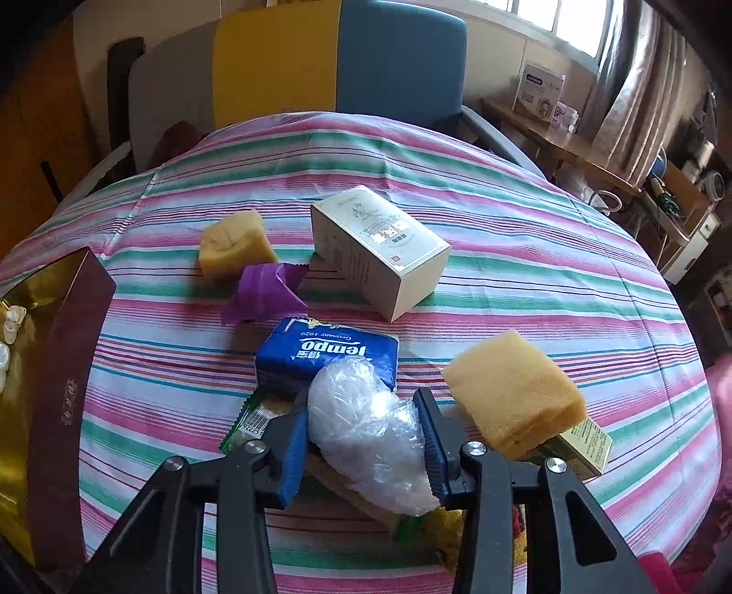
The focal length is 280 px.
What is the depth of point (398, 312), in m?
0.199
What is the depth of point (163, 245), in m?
0.234
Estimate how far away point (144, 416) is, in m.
0.142
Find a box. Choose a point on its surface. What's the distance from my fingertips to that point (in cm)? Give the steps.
Where the fingertips would meet: pixel (366, 397), depth ≈ 12.9 cm
Box: pixel (382, 250), depth ≈ 17.4 cm
Ahead = object depth - fingertip depth = 17.4 - 12.9 = 4.5 cm
Right of the fingertips ≈ 1.1 cm
Down from the fingertips ≈ -8.0 cm
Straight-line distance = sqrt(ahead^2 + right^2 + down^2) = sqrt(4.5^2 + 1.1^2 + (-8.0)^2) = 9.2 cm
